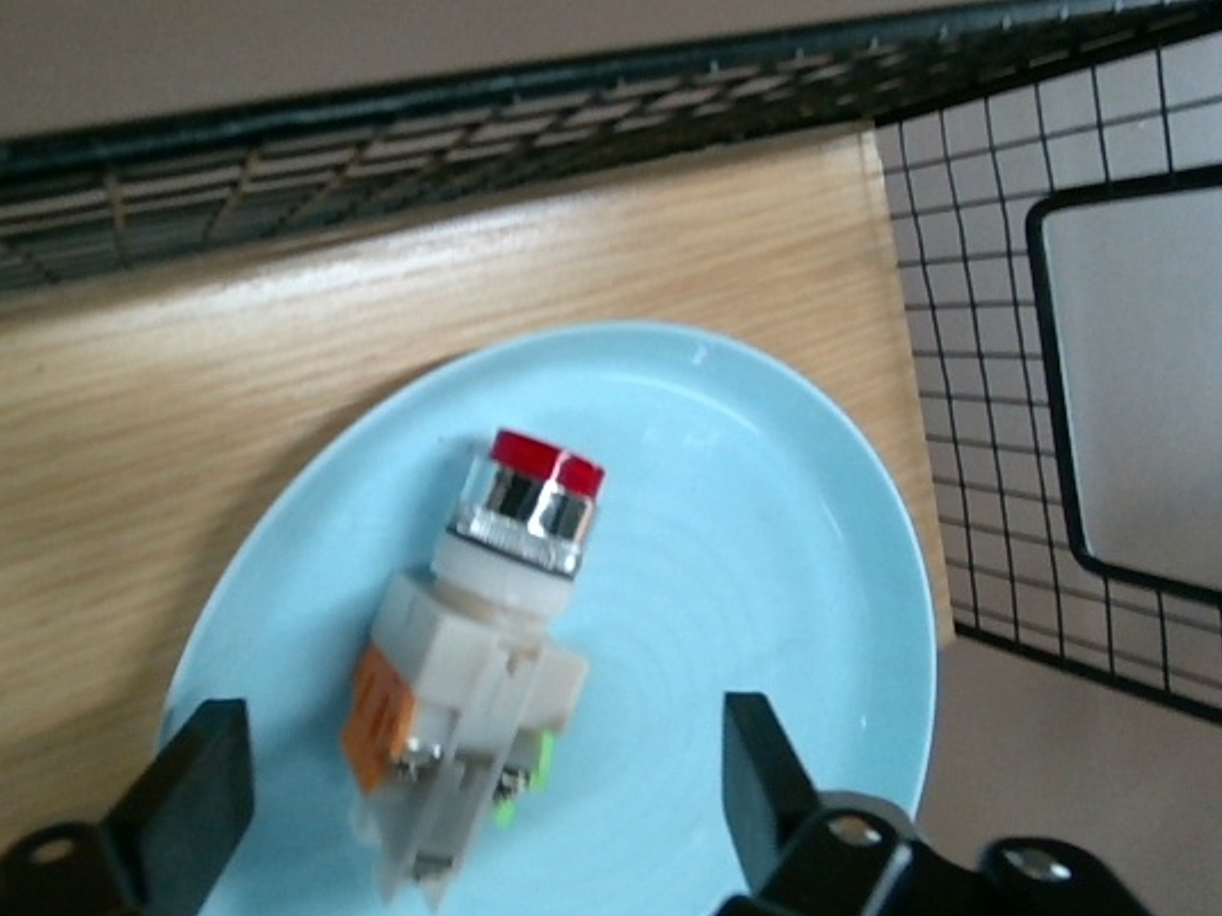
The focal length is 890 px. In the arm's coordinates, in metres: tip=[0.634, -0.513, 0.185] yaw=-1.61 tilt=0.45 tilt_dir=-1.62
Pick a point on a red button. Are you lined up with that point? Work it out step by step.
Red button: at (485, 656)
Where the gripper would land: (490, 723)
Gap right in the image ~ -0.004 m
Gap up in the image ~ 0.016 m
Image right, in the arm's axes = (cos(yaw), sin(yaw)) = (cos(-1.61), sin(-1.61)) = (-0.039, -0.999)
Image up, in the arm's axes = (-sin(yaw), cos(yaw)) = (0.999, -0.039)
Move = gap right * image right + gap up * image up = -0.004 * (-0.039, -0.999) + 0.016 * (0.999, -0.039) = (0.016, 0.003) m
New position = tip + move = (0.634, -0.513) + (0.016, 0.003) = (0.650, -0.510) m
Distance to move = sqrt(0.016**2 + 0.003**2) = 0.016 m
Lined up (within 0.02 m)? 0.016 < 0.02, so yes
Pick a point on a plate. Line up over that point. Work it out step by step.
Plate: at (768, 585)
Where the gripper would land: (490, 723)
Gap right in the image ~ 0.082 m
Gap up in the image ~ 0.008 m
Image right, in the arm's axes = (cos(yaw), sin(yaw)) = (cos(-1.61), sin(-1.61)) = (-0.039, -0.999)
Image up, in the arm's axes = (-sin(yaw), cos(yaw)) = (0.999, -0.039)
Move = gap right * image right + gap up * image up = 0.082 * (-0.039, -0.999) + 0.008 * (0.999, -0.039) = (0.005, -0.082) m
New position = tip + move = (0.634, -0.513) + (0.005, -0.082) = (0.639, -0.595) m
Distance to move = sqrt(0.005**2 + (-0.082)**2) = 0.082 m
Lined up already (within 0.02 m)? 0.082 >= 0.02, so no
